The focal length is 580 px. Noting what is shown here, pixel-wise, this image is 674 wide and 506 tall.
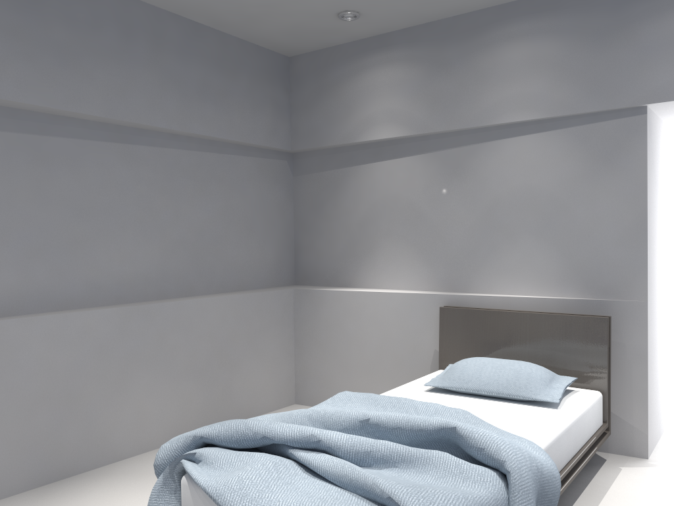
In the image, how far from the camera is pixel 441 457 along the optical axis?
2.05 meters

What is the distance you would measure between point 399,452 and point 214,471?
65cm

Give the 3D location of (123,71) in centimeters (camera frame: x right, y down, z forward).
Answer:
(-127, -107, 346)

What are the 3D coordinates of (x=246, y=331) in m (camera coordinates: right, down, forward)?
(-0.65, 0.56, 4.17)

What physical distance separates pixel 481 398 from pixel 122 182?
2.46 metres

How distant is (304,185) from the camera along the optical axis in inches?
189

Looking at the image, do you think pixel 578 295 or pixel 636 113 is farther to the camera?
pixel 578 295

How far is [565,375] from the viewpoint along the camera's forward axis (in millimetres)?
3353

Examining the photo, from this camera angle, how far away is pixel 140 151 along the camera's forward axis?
3.70 meters

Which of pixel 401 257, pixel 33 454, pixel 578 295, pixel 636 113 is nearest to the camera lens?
pixel 33 454

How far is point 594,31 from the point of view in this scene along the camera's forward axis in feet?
11.1

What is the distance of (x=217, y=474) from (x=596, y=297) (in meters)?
2.48

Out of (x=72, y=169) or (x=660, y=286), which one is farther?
(x=660, y=286)

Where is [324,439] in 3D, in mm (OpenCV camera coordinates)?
(-46, 670, 2096)

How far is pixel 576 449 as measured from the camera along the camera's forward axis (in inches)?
109

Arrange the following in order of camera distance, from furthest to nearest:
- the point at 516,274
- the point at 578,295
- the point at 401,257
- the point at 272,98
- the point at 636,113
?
the point at 272,98
the point at 401,257
the point at 516,274
the point at 578,295
the point at 636,113

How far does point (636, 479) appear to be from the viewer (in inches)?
120

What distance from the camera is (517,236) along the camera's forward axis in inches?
147

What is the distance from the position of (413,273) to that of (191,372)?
1.67m

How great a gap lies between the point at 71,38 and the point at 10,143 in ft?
2.19

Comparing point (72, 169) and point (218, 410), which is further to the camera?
point (218, 410)

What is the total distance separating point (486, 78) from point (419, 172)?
773 mm

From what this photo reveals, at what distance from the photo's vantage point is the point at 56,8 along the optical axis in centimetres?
312
